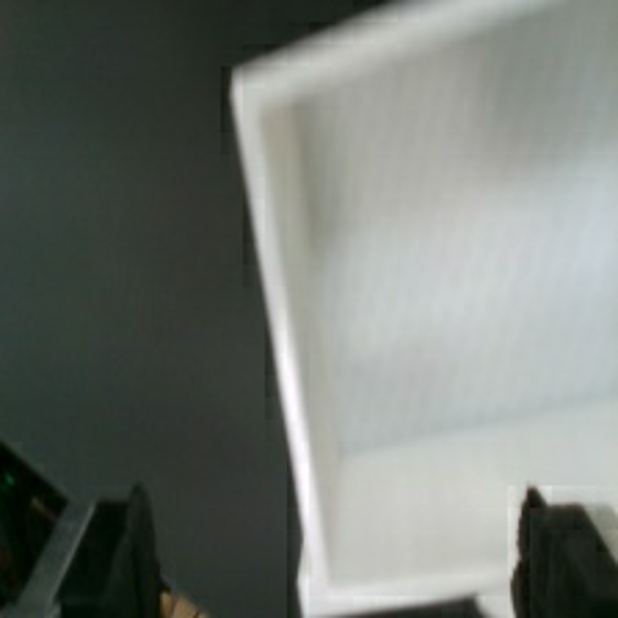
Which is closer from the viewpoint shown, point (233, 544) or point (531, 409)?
point (531, 409)

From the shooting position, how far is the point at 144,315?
0.157 m

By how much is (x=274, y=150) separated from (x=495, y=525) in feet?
0.254

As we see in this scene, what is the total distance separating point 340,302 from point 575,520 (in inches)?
3.06

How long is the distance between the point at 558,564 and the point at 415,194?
0.073 m

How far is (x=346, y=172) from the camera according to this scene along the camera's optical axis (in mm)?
133

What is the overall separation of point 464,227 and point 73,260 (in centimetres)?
13.4

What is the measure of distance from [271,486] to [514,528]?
3.32 inches

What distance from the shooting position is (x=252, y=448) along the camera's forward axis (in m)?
0.161

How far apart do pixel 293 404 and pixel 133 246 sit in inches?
3.14

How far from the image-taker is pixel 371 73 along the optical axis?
127 millimetres

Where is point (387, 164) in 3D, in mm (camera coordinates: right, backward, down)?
(22, -131, -24)

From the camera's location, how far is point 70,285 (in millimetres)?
159

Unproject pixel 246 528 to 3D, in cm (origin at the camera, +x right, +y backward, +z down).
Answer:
(-2.6, -16.8, 4.9)

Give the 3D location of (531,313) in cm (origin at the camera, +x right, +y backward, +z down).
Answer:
(6.6, -13.2, 0.2)

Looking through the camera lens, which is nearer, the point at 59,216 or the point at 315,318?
the point at 315,318

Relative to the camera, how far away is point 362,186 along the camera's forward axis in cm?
13.3

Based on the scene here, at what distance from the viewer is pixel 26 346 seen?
168mm

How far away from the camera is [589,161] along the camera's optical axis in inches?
4.82

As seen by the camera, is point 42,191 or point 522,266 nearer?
point 522,266

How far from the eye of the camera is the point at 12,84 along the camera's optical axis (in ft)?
0.485

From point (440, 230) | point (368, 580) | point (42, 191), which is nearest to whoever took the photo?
point (368, 580)

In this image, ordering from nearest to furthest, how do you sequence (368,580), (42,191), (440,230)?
(368,580) → (440,230) → (42,191)
